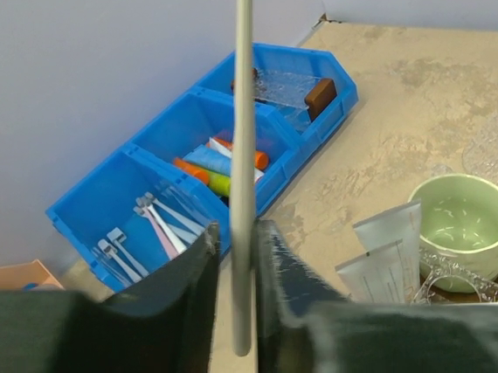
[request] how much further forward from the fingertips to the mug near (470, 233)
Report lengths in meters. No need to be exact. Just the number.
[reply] 0.13
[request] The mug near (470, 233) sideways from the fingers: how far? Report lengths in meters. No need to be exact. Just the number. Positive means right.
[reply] +0.23
